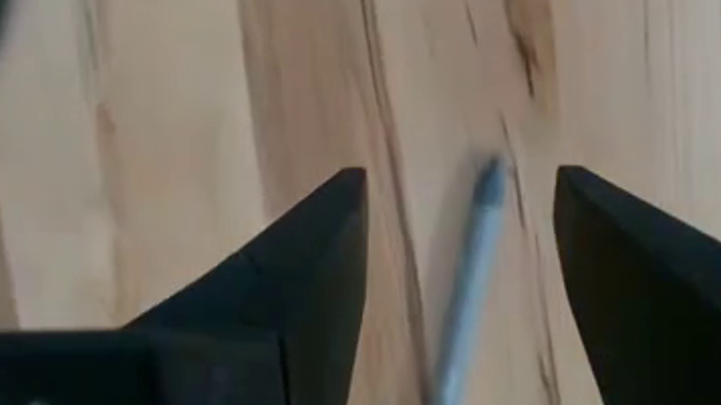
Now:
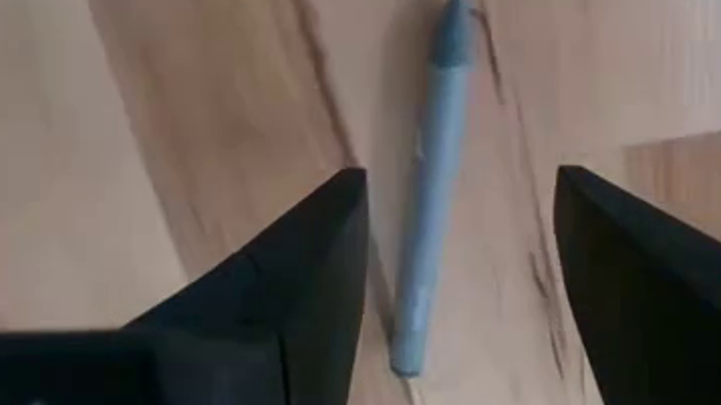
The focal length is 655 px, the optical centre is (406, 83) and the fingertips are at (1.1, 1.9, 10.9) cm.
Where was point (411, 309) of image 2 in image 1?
[445, 389]
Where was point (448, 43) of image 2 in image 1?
[488, 187]
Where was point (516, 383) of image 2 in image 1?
out of view
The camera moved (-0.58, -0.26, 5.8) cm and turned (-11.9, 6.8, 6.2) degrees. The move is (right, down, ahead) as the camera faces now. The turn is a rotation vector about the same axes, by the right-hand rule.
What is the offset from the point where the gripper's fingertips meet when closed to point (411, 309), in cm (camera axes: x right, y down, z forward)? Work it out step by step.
In image 1: (445, 389)
Lens distortion: small
With the camera's turn undone = (445, 389) rotated by (11.9, -6.8, -6.2) degrees = (391, 234)
Parallax in y = 234 - 309 = -75 px
Pixels from centre = 234 - 83 = 151 px
Depth = (focal length * move down - pixels from centre * move ahead) / parallax = (655 * (-0.26) - 151 * 5.8) / (-75) = (-170.3 - 875.8) / (-75) = -1046.1 / (-75) = 13.9 cm
Right of the camera = (x - centre x) * depth / focal length = (411 - 406) * 13.9 / 655 = 0.1 cm
Down from the camera = (y - centre y) * depth / focal length = (309 - 83) * 13.9 / 655 = 4.8 cm
From the fingertips = (right, down, depth) - fingertips = (0.1, 4.8, 13.9) - (1.1, 1.9, 10.9) = (-1.0, 2.9, 3.0) cm
Between the fingers? no
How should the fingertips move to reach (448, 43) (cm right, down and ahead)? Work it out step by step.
In image 1: (488, 187)
Lens distortion: small
With the camera's turn undone = (488, 187) rotated by (11.9, -6.8, -6.2) degrees = (413, 45)
Parallax in x = 413 - 448 = -35 px
Pixels from centre = 413 - 406 = 7 px
Depth = (focal length * move right - pixels from centre * move ahead) / parallax = (655 * (-0.58) - 7 * 5.8) / (-35) = (-379.9 - 40.6) / (-35) = -420.5 / (-35) = 12.0 cm
Right of the camera = (x - centre x) * depth / focal length = (448 - 406) * 12.0 / 655 = 0.8 cm
Down from the camera = (y - centre y) * depth / focal length = (43 - 83) * 12.0 / 655 = -0.7 cm
From the fingertips = (right, down, depth) - fingertips = (0.8, -0.7, 12.0) - (1.1, 1.9, 10.9) = (-0.3, -2.6, 1.1) cm
Between the fingers? no
